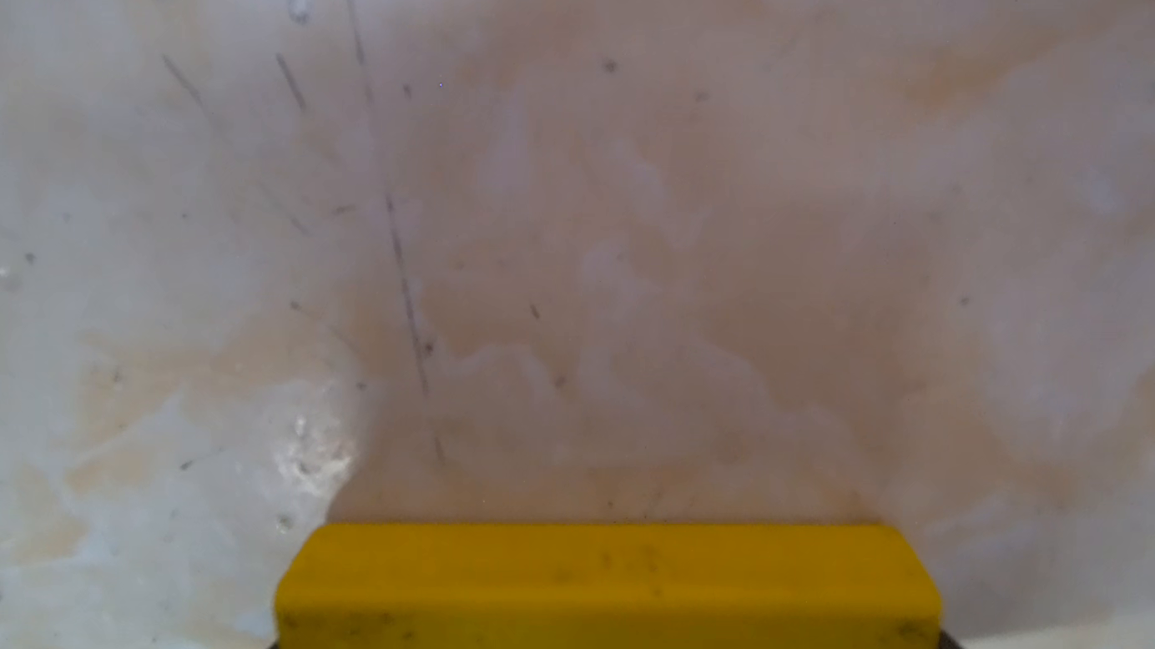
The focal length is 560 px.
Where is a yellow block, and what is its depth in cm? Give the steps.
Position in the image: (491, 636)
Endpoints: (280, 636), (937, 638)
Apparent span = sqrt((937 - 280)^2 + (638 - 636)^2) = 657 px
Actual span ≈ 9.0 cm
Depth = focal length * actual span / apparent span = 560 * 9.0 / 657 = 7.7 cm
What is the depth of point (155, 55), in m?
0.066
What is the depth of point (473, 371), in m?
0.081
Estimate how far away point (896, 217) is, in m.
0.073
